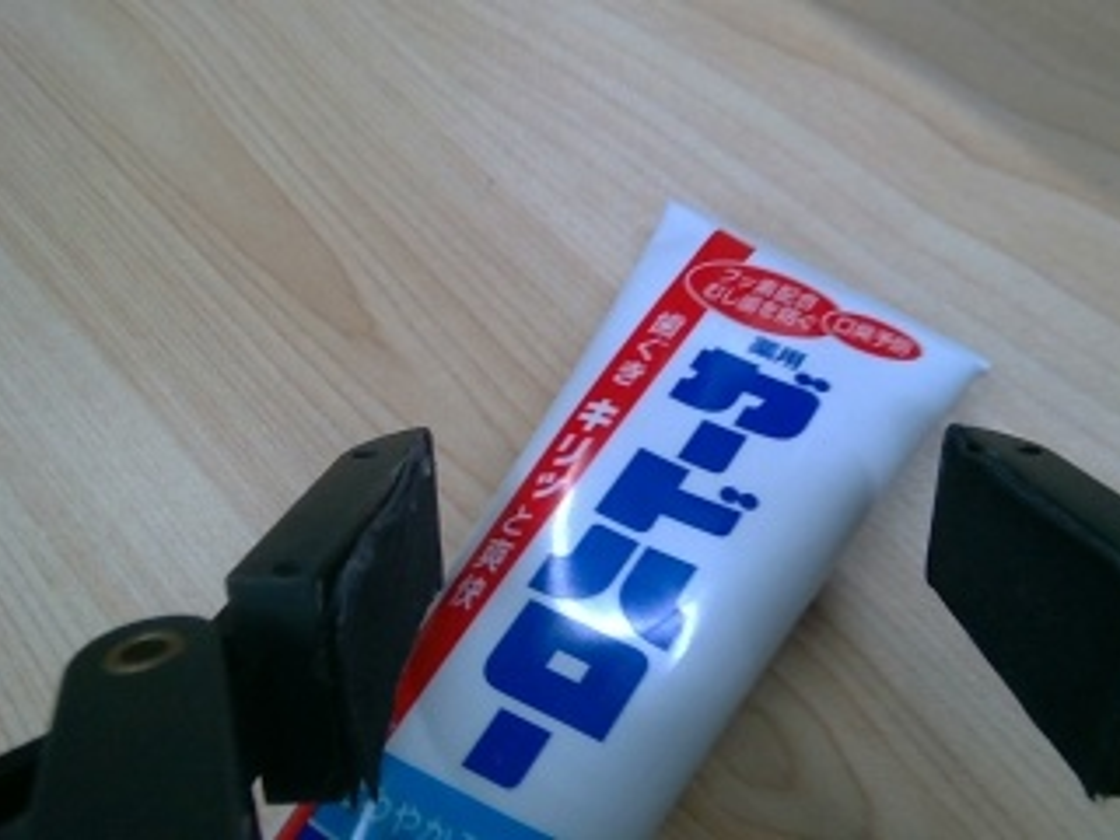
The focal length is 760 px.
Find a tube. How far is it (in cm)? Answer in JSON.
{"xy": [722, 474], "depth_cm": 10.7}
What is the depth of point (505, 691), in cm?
9.1
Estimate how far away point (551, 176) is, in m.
0.15
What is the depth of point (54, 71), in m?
0.17
